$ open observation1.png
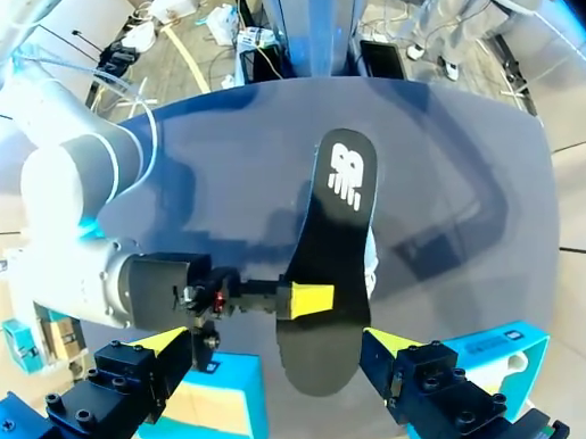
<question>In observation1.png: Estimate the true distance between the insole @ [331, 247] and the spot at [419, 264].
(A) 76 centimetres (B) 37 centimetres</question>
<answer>B</answer>
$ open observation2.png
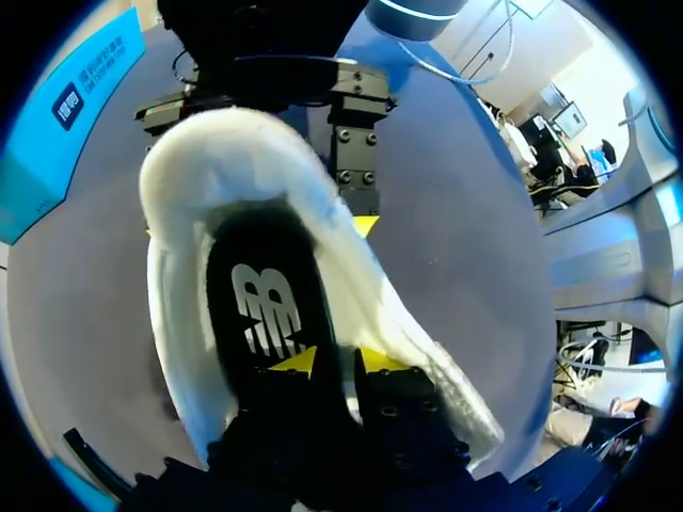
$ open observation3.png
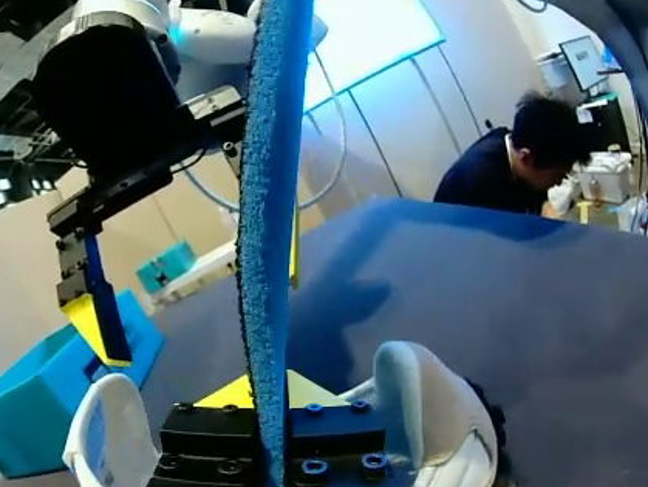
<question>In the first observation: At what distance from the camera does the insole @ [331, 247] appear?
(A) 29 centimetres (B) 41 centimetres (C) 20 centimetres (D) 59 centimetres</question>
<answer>C</answer>
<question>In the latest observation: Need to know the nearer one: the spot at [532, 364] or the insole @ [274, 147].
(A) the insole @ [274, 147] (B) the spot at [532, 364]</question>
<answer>A</answer>
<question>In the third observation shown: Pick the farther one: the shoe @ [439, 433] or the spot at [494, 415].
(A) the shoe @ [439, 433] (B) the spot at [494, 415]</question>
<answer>B</answer>
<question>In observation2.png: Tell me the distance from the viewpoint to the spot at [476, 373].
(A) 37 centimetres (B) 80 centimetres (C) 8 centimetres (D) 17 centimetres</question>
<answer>D</answer>
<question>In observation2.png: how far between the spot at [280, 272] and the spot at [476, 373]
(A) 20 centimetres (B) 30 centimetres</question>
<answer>A</answer>
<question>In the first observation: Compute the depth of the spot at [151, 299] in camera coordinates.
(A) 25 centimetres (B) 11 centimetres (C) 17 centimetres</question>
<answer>C</answer>
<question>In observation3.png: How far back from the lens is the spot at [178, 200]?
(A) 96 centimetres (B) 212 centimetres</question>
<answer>B</answer>
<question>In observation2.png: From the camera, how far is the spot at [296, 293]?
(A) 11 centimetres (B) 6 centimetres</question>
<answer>A</answer>
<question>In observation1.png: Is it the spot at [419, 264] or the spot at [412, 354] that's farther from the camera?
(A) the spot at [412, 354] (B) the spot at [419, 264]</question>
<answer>B</answer>
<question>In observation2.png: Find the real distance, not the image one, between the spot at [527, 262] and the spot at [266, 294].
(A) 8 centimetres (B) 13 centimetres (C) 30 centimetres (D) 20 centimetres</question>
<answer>C</answer>
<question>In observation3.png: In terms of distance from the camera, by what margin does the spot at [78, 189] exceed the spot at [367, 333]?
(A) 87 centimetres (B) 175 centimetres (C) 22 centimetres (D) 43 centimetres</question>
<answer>B</answer>
